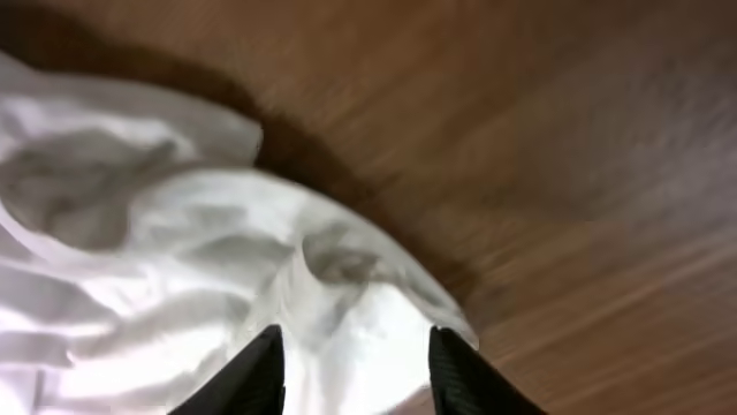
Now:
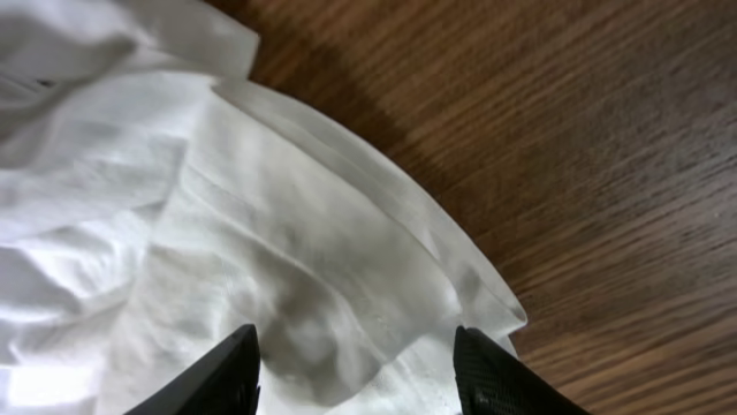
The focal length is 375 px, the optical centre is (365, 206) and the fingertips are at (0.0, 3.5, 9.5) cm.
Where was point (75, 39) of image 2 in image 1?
[131, 145]
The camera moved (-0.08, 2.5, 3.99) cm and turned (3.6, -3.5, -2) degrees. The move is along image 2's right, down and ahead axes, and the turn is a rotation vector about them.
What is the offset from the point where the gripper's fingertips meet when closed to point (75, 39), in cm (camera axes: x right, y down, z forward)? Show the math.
In image 1: (131, 145)
Lens distortion: small
Without the rotation = (131, 145) rotated by (-3.6, 3.5, 2) degrees = (165, 163)
Parallax in y = 163 - 39 = 124 px
Pixels from centre = 163 - 206 = -43 px
Depth = (focal length * move down - pixels from centre * move ahead) / parallax = (375 * 2.5 - (-43) * 3.99) / 124 = (937.5 - (-171.57)) / 124 = 1109.07 / 124 = 8.9 cm
Right of the camera = (x - centre x) * depth / focal length = (75 - 365) * 8.9 / 375 = -6.9 cm
Down from the camera = (y - centre y) * depth / focal length = (39 - 206) * 8.9 / 375 = -4.0 cm
From the fingertips = (right, down, depth) - fingertips = (-6.9, -4.0, 8.9) - (0.0, 3.5, 9.5) = (-6.9, -7.5, -0.6) cm
Is that point where the fingertips would close? no
